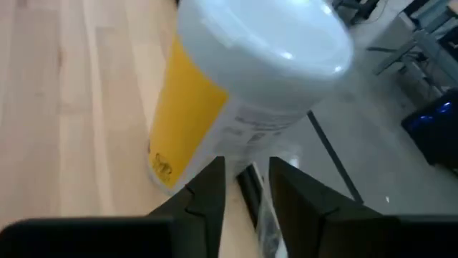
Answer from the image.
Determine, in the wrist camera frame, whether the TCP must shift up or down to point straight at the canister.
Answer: up
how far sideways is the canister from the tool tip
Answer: left 6 mm
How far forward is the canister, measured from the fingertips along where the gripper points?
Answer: 22 mm
